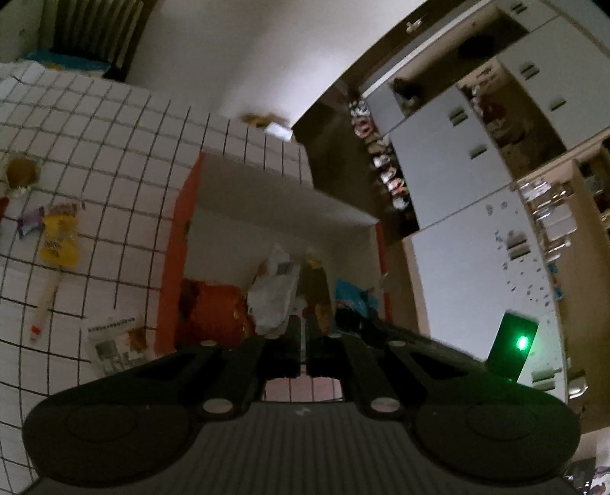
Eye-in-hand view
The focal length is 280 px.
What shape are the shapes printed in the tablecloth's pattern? Squares in a grid
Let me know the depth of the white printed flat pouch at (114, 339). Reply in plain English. The white printed flat pouch at (114, 339) has a depth from the camera of 0.25 metres.
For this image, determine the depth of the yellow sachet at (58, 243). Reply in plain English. Measured from the camera, the yellow sachet at (58, 243) is 0.22 metres away.
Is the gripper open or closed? The gripper is open.
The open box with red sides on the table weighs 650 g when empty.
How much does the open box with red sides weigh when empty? The box weighs 650 g when empty.
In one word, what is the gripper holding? Nothing
